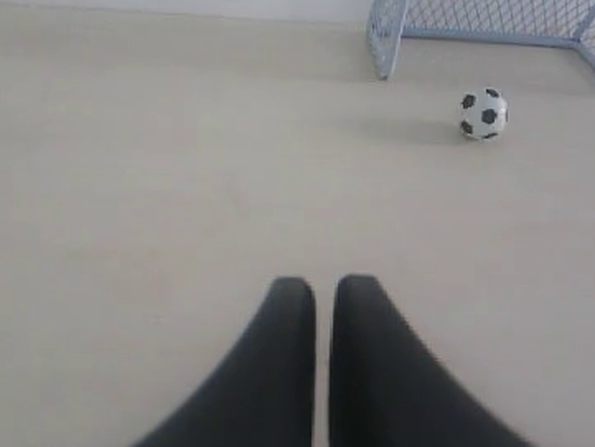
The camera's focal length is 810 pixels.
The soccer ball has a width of 3 centimetres.
